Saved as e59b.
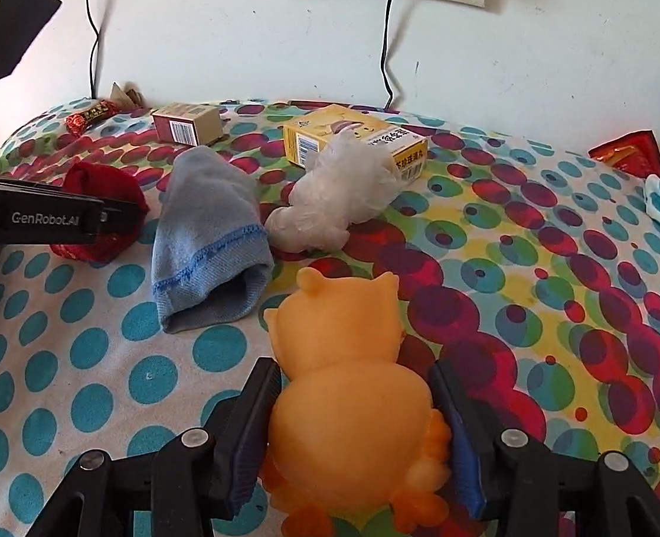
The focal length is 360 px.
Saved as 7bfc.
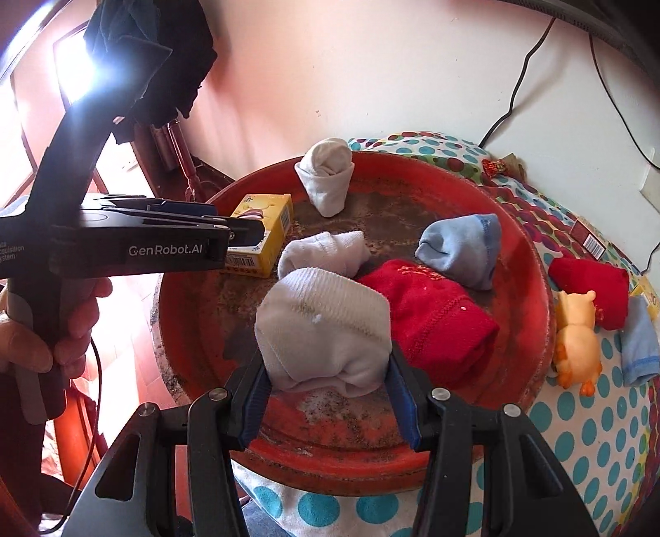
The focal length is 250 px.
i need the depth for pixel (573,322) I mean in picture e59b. About 15.2cm
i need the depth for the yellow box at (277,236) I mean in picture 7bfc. About 22.0cm
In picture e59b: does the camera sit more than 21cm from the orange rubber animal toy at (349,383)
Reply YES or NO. NO
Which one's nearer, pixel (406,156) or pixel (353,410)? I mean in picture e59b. Pixel (353,410)
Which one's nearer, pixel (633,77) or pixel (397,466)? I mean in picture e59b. Pixel (397,466)
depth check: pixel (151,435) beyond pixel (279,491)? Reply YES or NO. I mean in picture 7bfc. NO
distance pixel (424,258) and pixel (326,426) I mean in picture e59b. About 12.5cm
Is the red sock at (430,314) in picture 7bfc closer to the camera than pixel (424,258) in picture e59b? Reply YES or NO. YES
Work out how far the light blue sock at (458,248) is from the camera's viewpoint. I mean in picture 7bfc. About 16.6cm
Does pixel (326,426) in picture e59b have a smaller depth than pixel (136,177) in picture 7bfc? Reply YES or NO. YES
